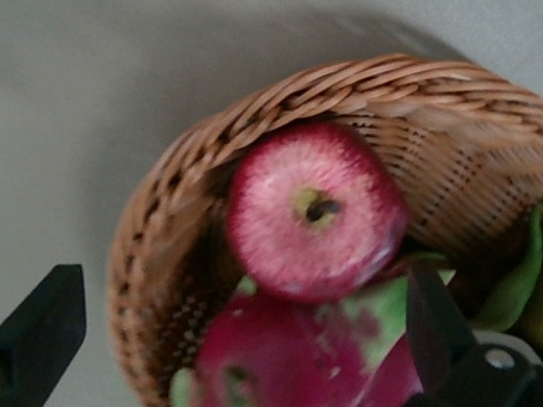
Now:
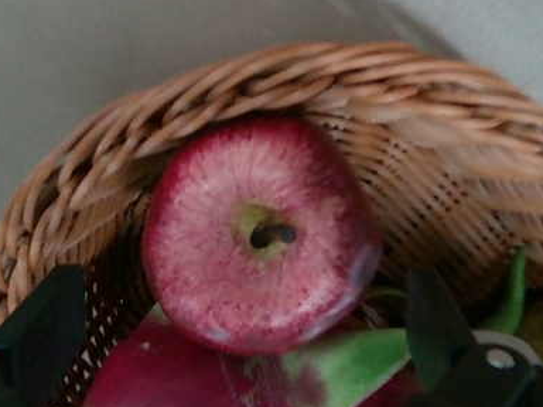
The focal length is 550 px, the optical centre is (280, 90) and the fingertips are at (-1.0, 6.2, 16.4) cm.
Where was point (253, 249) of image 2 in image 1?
[309, 222]
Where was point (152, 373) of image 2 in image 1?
[245, 330]
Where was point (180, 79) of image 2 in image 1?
[238, 105]
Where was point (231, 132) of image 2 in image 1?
[280, 138]
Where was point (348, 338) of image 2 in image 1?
[392, 283]
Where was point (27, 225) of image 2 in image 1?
[139, 228]
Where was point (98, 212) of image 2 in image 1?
[186, 216]
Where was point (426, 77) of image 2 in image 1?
[422, 76]
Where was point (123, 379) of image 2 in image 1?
[225, 338]
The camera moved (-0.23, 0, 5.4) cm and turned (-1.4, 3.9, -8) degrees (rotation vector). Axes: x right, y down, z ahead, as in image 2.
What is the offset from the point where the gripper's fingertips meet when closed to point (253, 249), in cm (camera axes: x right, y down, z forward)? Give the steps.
Same point in image 1: (309, 222)
Lens distortion: small
With the camera's turn undone = (309, 222) rotated by (1.4, -3.9, 8) degrees = (254, 208)
Shift in y = 208 − 249 = -41 px
Pixels from centre = 208 − 90 = 118 px
Depth = (focal length × move down − pixels from centre × move ahead) ÷ shift = (550 × 0 − 118 × 5.4) ÷ (-41) = (0 − 637.2) ÷ (-41) = -637.2 ÷ (-41) = 15.5 cm
Right of the camera = (x − centre x) × depth ÷ focal length = (253 − 280) × 15.5 ÷ 550 = -0.8 cm
Down from the camera = (y − centre y) × depth ÷ focal length = (249 − 90) × 15.5 ÷ 550 = 4.5 cm
Offset = (right, down, depth) − fingertips = (-0.8, 4.5, 15.5) − (-1.0, 6.2, 16.4) = (0.2, -1.7, -0.9) cm
If I closed now, would that point be between the fingertips? no
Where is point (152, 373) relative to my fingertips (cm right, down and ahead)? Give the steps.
Same point in image 1: (245, 330)
Lens distortion: small
With the camera's turn undone = (245, 330) rotated by (1.4, -3.9, 8) degrees = (176, 306)
Shift in y = 306 − 373 = -67 px
Pixels from centre = 306 − 90 = 216 px
Depth = (focal length × move down − pixels from centre × move ahead) ÷ shift = (550 × 0 − 216 × 5.4) ÷ (-67) = (0 − 1166.4) ÷ (-67) = -1166.4 ÷ (-67) = 17.4 cm
Right of the camera = (x − centre x) × depth ÷ focal length = (152 − 280) × 17.4 ÷ 550 = -4.0 cm
Down from the camera = (y − centre y) × depth ÷ focal length = (373 − 90) × 17.4 ÷ 550 = 9.0 cm
Offset = (right, down, depth) − fingertips = (-4.0, 9.0, 17.4) − (-1.0, 6.2, 16.4) = (-3.0, 2.8, 1.0) cm
If I closed now, would that point be between the fingertips? no
